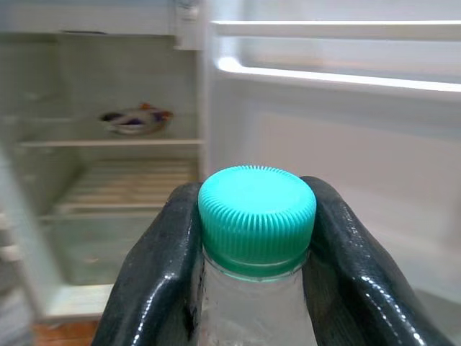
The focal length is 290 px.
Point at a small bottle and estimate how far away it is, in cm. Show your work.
Position in the image: (256, 209)
Edge pixels: (205, 255), (306, 255)
Span in pixels = 306 - 205 = 101 px
Actual span ≈ 2.5 cm
Depth = focal length * actual span / span in pixels = 290 * 2.5 / 101 = 7.2 cm
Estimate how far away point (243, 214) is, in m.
0.066
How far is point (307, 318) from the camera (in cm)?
8.1
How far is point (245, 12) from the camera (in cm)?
35.0
